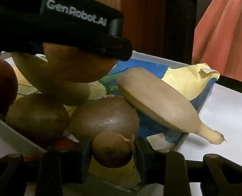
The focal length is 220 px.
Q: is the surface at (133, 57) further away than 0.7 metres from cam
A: nope
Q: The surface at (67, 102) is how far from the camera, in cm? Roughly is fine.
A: 22 centimetres
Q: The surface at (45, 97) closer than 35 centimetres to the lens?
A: yep
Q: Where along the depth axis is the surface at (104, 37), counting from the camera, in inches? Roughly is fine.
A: 4 inches
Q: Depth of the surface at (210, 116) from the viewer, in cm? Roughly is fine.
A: 28 centimetres
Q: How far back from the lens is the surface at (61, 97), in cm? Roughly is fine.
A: 21 centimetres
